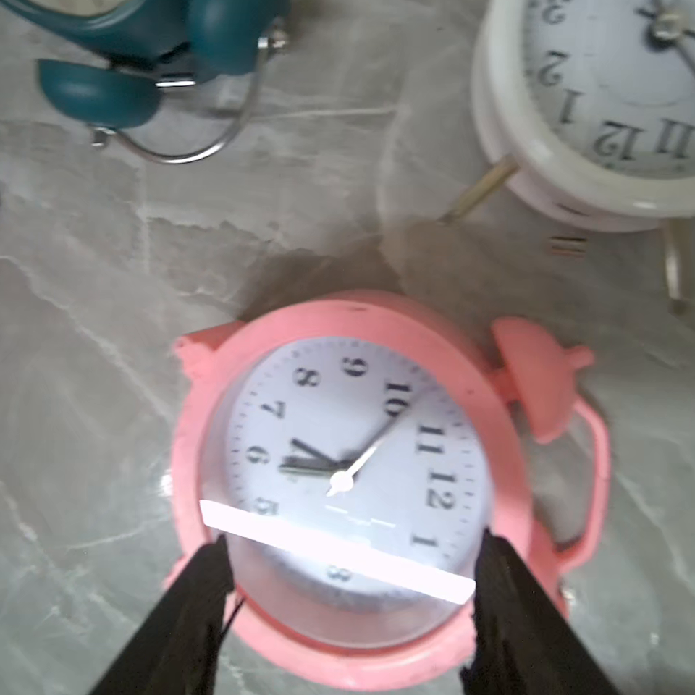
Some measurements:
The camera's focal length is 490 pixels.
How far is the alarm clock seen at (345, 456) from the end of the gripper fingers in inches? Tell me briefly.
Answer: It's 1.9 inches.
